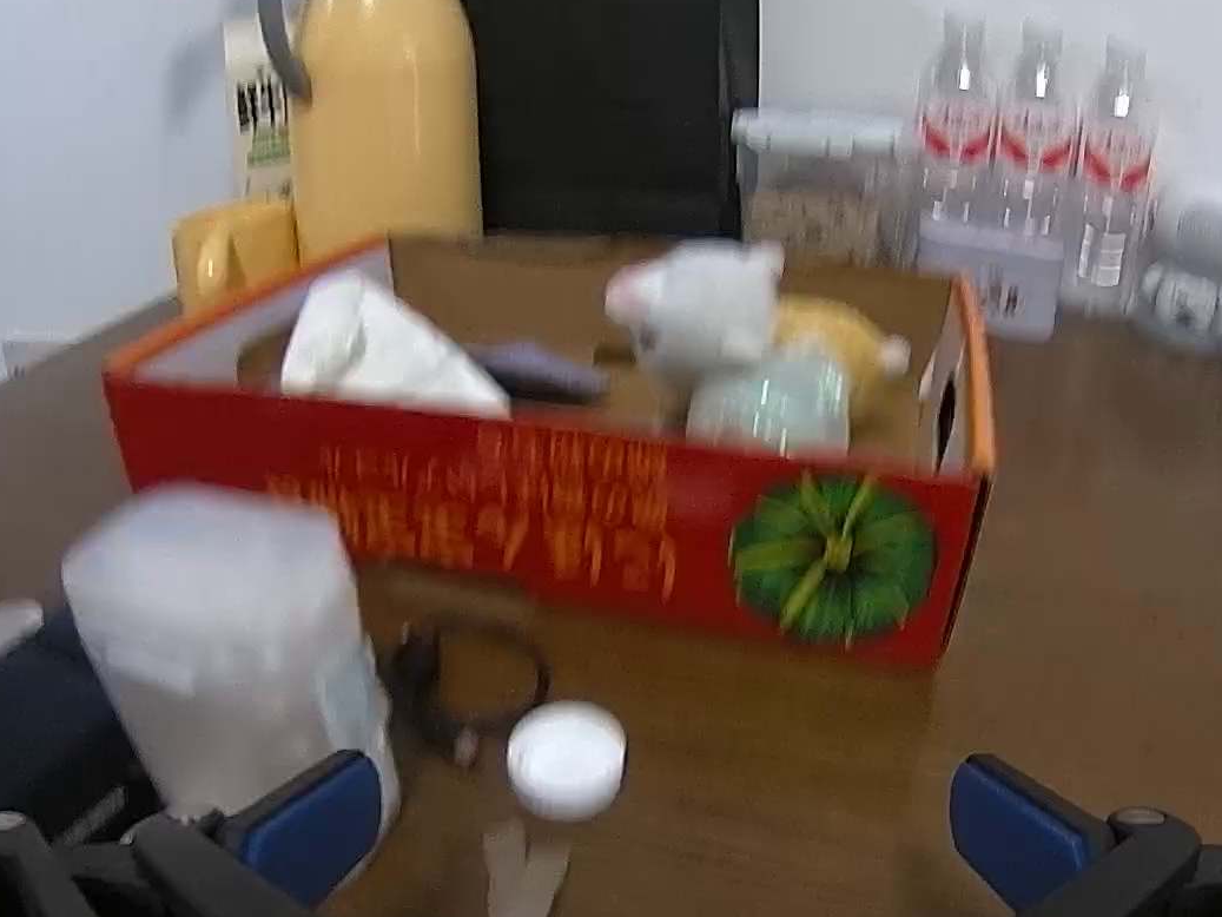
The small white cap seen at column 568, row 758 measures 3 cm across.
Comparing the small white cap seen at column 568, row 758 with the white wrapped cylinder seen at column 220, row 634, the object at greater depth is the small white cap.
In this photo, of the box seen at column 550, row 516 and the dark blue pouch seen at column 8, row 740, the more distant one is the box.
